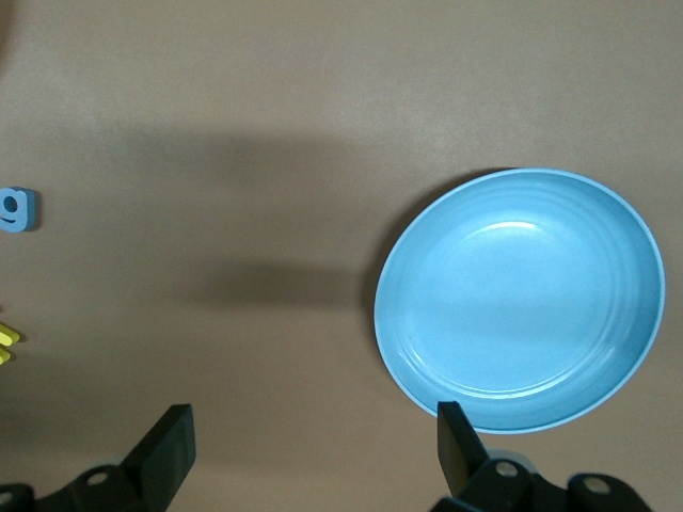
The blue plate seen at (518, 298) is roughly 20 cm across.
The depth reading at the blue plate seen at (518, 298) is 31 cm.
